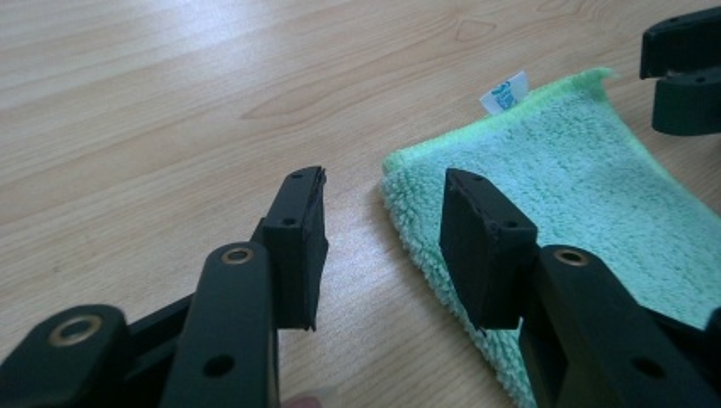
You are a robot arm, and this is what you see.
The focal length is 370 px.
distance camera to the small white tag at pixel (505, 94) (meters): 0.18
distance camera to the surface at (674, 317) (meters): 0.13
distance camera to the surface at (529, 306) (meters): 0.07
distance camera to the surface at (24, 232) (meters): 0.13
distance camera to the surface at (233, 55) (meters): 0.18
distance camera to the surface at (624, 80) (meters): 0.21
